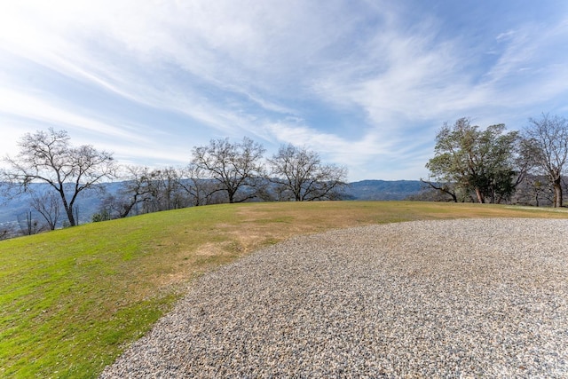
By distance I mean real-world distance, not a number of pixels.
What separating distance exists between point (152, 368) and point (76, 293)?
4.80 meters

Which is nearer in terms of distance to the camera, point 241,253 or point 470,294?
point 470,294

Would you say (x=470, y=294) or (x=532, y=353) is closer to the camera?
(x=532, y=353)

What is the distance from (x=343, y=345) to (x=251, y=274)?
4057 millimetres

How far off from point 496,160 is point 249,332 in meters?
38.9

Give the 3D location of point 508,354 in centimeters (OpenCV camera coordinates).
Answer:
(368, 271, 364)

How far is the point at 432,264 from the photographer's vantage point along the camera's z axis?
25.4 feet

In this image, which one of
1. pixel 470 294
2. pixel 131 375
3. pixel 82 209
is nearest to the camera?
pixel 131 375

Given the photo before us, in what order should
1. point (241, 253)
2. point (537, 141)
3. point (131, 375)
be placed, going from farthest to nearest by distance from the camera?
point (537, 141), point (241, 253), point (131, 375)

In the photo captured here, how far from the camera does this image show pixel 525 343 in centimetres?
388

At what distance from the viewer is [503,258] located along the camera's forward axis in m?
8.06

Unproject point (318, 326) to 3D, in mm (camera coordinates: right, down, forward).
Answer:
(700, 2798, 4535)

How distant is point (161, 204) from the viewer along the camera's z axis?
46.8 m

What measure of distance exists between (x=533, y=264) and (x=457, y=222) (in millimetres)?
7631

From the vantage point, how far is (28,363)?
388cm

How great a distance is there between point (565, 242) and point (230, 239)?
15251 mm

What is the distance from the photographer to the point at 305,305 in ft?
17.5

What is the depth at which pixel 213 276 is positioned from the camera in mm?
7453

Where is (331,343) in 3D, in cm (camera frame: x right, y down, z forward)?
(87, 280, 404)

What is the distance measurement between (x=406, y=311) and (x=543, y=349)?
6.75 ft

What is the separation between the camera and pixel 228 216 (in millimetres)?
19938

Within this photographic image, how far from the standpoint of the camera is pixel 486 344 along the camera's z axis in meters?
3.88

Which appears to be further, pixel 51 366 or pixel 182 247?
pixel 182 247
